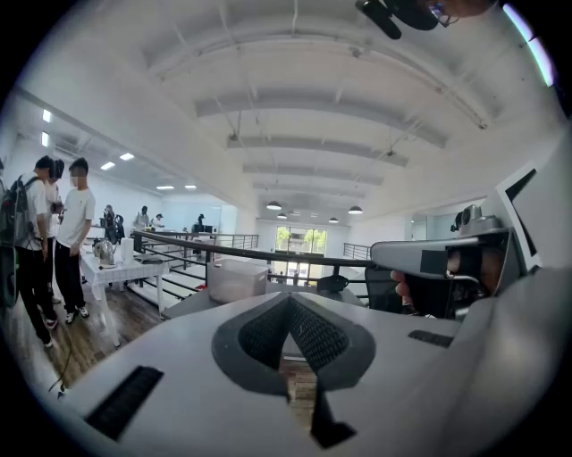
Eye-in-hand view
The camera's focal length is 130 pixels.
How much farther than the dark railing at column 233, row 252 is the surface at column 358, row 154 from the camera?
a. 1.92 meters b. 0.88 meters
a.
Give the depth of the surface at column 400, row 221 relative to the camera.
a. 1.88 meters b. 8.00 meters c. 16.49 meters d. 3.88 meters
d.
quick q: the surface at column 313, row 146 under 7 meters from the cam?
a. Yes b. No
a.
